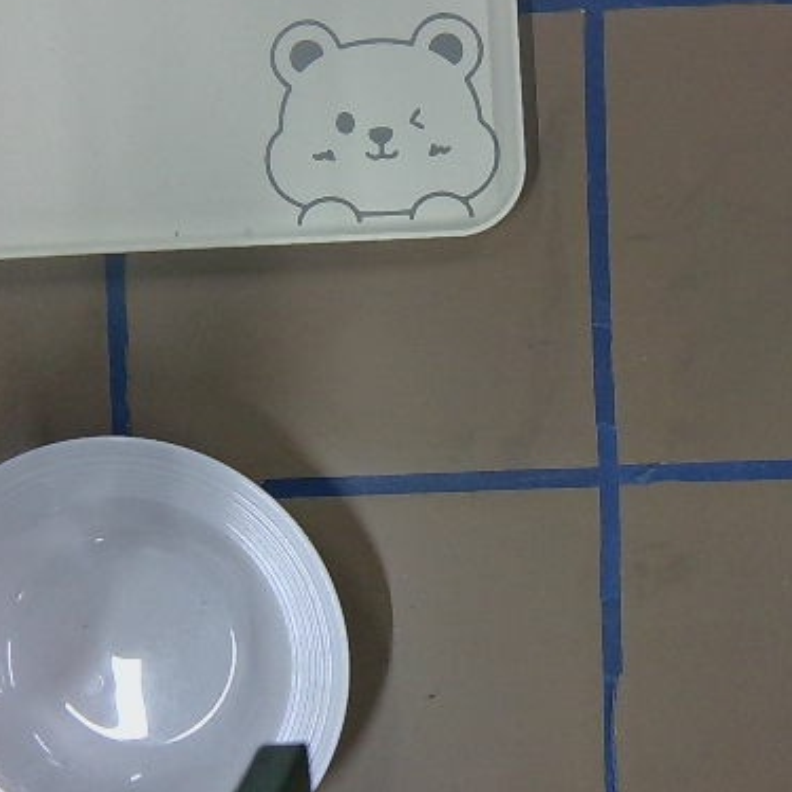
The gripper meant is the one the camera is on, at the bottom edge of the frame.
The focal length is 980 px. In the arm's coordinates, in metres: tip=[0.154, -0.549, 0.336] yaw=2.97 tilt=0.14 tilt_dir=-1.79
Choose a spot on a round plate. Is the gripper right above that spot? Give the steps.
Round plate: at (127, 617)
Going straight down, the gripper lands at: (555, 540)
Gap right in the image ≈ -0.215 m
Gap up in the image ≈ -0.033 m
Image right, in the arm's axes = (cos(yaw), sin(yaw)) = (cos(2.97), sin(2.97)) = (-0.985, 0.171)
Image up, in the arm's axes = (-sin(yaw), cos(yaw)) = (-0.171, -0.985)
Move = gap right × image right + gap up × image up = -0.215 × (-0.985, 0.171) + (-0.033) × (-0.171, -0.985) = (0.217, -0.004) m
Goal = tip + move = (0.154, -0.549) + (0.217, -0.004) = (0.371, -0.553) m
Length of the move = √(0.217² + (-0.004)²) = 0.217 m
Lined up (within 0.02 m)? 0.217 ≥ 0.02, so no
